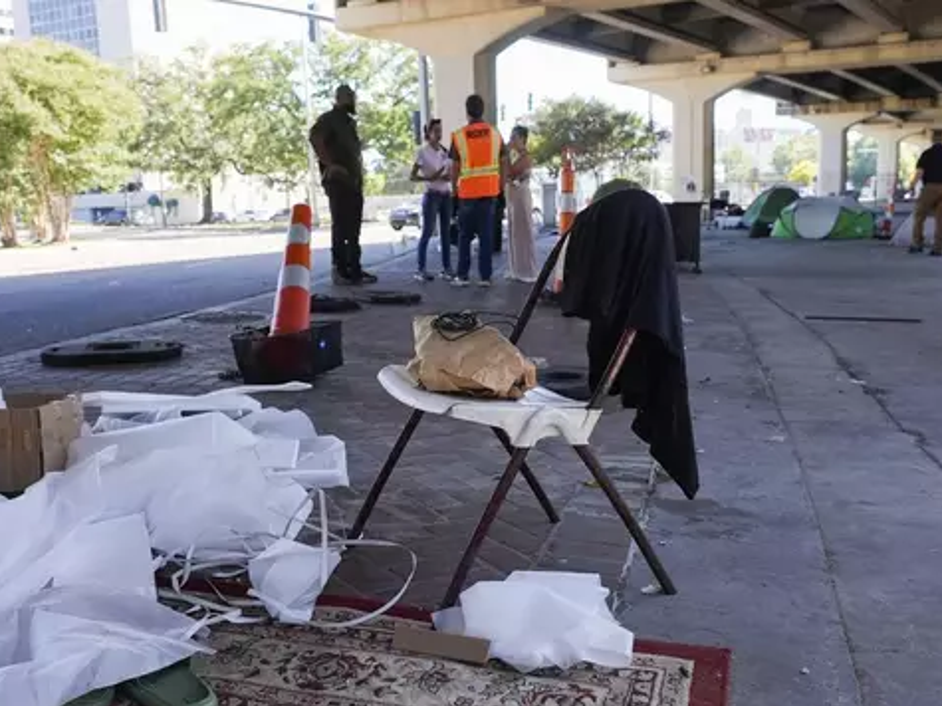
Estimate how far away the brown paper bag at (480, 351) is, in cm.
290.8
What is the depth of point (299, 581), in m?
2.959
